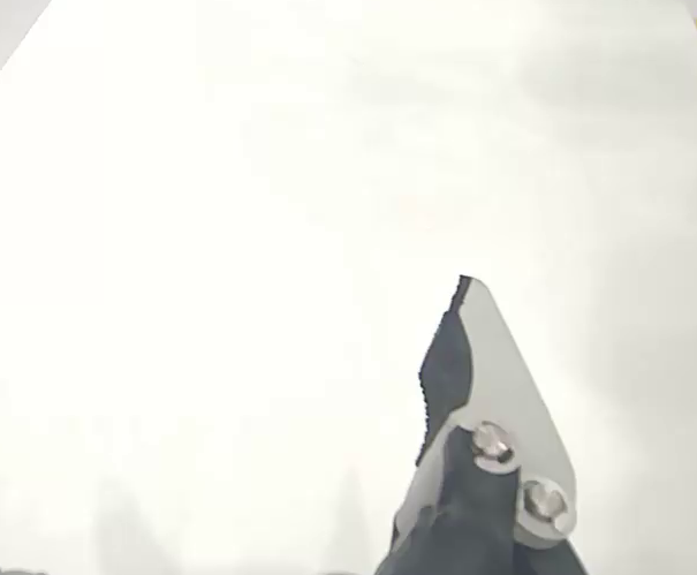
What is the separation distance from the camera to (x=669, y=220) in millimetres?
438

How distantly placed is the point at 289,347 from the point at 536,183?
0.224m

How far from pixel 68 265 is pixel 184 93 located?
183 millimetres

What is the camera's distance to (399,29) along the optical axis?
509 mm

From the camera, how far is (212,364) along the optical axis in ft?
1.007

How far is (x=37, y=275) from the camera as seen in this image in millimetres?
312

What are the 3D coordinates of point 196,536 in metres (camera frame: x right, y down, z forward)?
(-0.070, 0.119, 0.258)

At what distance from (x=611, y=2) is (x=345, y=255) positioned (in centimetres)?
41.0

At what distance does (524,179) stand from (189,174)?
0.780 feet

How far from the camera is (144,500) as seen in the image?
26.0cm

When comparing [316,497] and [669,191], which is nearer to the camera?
[316,497]

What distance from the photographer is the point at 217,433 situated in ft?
0.941

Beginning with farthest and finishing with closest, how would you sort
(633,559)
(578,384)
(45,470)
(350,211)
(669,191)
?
1. (669,191)
2. (350,211)
3. (578,384)
4. (633,559)
5. (45,470)

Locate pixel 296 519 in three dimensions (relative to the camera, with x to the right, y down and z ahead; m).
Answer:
(-0.024, 0.112, 0.274)

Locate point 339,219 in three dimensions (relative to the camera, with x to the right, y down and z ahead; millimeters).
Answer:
(-6, -45, 383)

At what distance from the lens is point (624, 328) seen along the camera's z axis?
0.380m

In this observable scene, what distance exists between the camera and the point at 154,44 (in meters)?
0.450

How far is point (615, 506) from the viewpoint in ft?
1.037

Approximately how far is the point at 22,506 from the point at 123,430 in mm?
62

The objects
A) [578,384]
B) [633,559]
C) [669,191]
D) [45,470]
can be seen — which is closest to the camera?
[45,470]

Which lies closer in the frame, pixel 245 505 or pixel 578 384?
pixel 245 505

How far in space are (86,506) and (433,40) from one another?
0.459m
